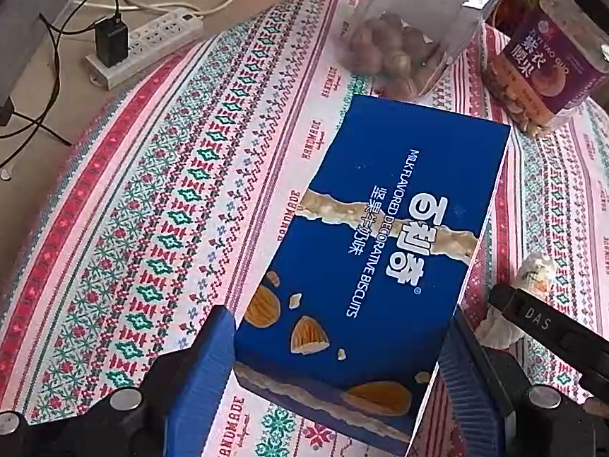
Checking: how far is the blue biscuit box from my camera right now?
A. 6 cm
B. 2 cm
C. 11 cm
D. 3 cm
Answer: C
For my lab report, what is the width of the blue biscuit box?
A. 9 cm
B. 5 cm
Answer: B
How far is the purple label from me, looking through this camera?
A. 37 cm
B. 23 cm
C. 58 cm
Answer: A
